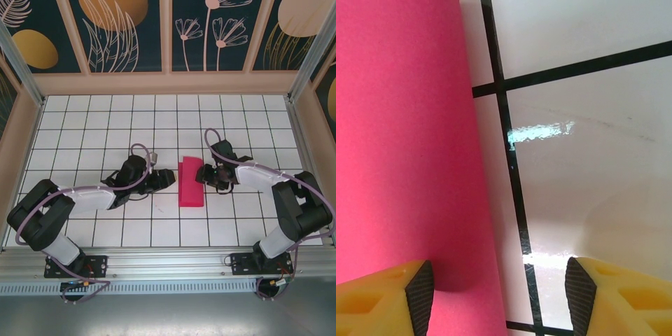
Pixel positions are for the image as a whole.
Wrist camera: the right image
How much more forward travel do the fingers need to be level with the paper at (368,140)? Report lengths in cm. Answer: Around 2.5 cm forward.
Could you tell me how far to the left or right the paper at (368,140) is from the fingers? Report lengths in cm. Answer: From here, 4.7 cm to the left.
